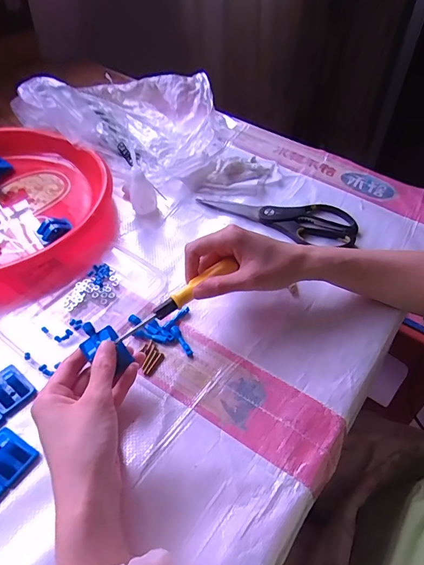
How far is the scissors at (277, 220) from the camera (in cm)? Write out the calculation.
Edge pixels: (197, 201), (347, 213)
True size parallel to the image plane ≈ 20.4 cm
Apparent size = sqrt((347 - 197)^2 + (213 - 201)^2) = 150 px
Focal length ≈ 380 px
Distance = focal length * true size / apparent size = 380 * 20.4 / 150 = 51.7 cm
